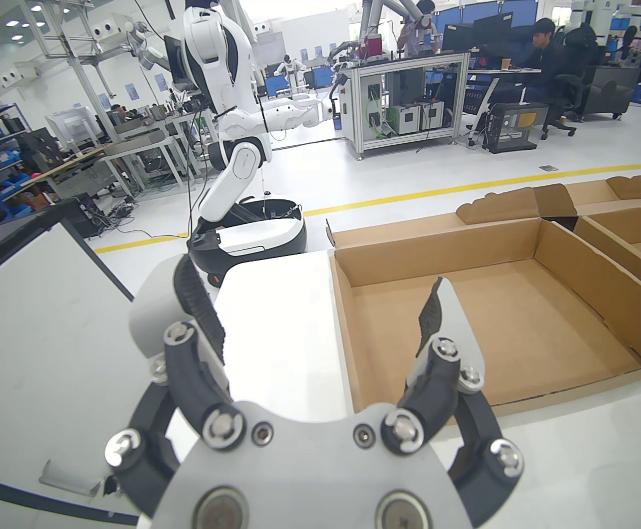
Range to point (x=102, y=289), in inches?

The camera is 17.8 in from point (x=102, y=289).

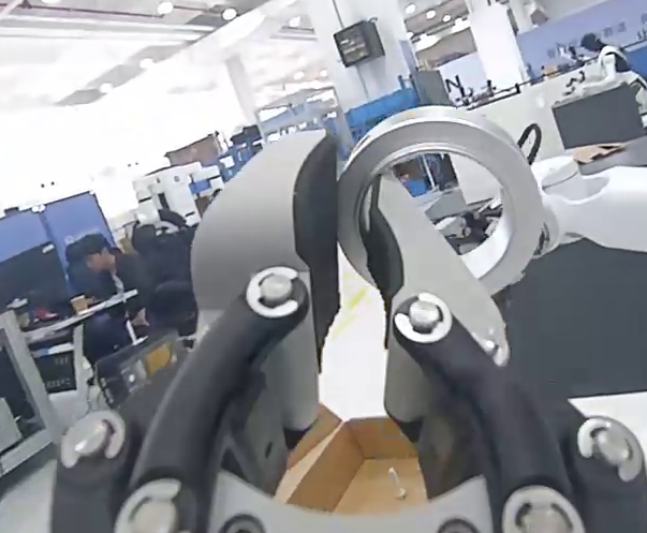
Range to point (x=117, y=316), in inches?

The camera is 139.0 in from point (x=117, y=316).

